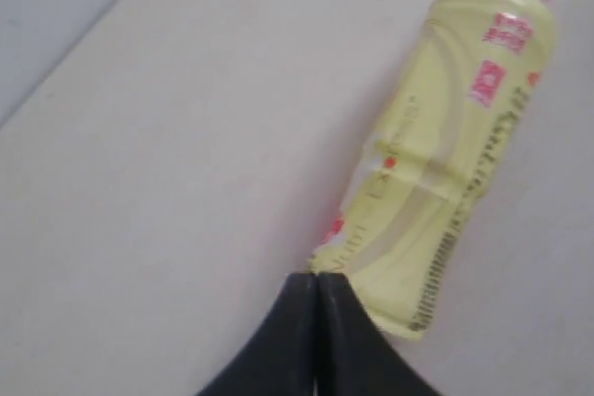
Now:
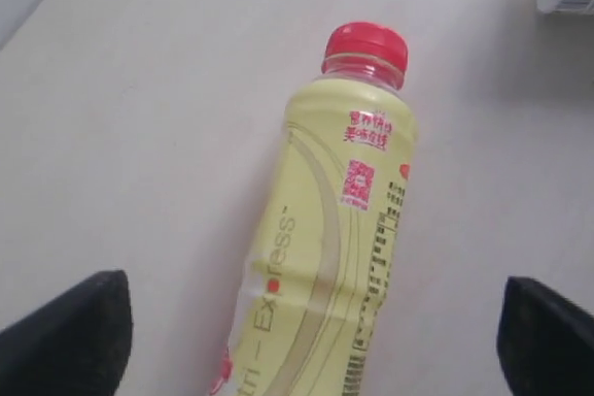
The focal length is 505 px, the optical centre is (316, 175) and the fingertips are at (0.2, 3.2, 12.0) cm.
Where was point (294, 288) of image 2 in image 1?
[408, 166]
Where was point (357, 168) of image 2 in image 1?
[490, 68]
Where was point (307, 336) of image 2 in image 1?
[412, 207]
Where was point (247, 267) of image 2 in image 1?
[367, 148]
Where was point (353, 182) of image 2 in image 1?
[483, 80]
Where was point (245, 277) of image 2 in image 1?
[365, 155]
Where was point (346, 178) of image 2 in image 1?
[477, 76]
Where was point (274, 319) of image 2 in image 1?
[386, 189]
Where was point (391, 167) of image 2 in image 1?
[522, 72]
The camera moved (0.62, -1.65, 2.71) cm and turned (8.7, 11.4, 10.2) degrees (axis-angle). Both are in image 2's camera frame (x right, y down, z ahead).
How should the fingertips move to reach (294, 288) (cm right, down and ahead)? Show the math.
Match in image 1: (408, 166)
Lens distortion: small
Without the rotation = (408, 166) rotated by (-8.7, -11.4, -10.2) degrees = (311, 235)
Disparity in y = 235 - 288 = -53 px
Pixels from centre = 235 - 175 = 60 px
Depth = (focal length * move down - pixels from centre * move ahead) / disparity = (505 * (-1.65) - 60 * 2.71) / (-53) = (-833.25 - 162.6) / (-53) = -995.85 / (-53) = 18.8 cm
Right of the camera = (x - centre x) * depth / focal length = (294 - 316) * 18.8 / 505 = -0.8 cm
Down from the camera = (y - centre y) * depth / focal length = (288 - 175) * 18.8 / 505 = 4.2 cm
Offset = (right, down, depth) - fingertips = (-0.8, 4.2, 18.8) - (0.2, 3.2, 12.0) = (-1.0, 1.0, 6.8) cm
Between the fingers? no
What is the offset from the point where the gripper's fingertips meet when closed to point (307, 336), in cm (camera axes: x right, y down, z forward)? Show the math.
Match in image 1: (412, 207)
Lens distortion: small
Without the rotation = (412, 207) rotated by (-8.7, -11.4, -10.2) degrees = (323, 275)
Disparity in y = 275 - 336 = -61 px
Pixels from centre = 275 - 175 = 100 px
Depth = (focal length * move down - pixels from centre * move ahead) / disparity = (505 * (-1.65) - 100 * 2.71) / (-61) = (-833.25 - 271) / (-61) = -1104.25 / (-61) = 18.1 cm
Right of the camera = (x - centre x) * depth / focal length = (307 - 316) * 18.1 / 505 = -0.3 cm
Down from the camera = (y - centre y) * depth / focal length = (336 - 175) * 18.1 / 505 = 5.8 cm
Offset = (right, down, depth) - fingertips = (-0.3, 5.8, 18.1) - (0.2, 3.2, 12.0) = (-0.5, 2.6, 6.1) cm
Between the fingers? no
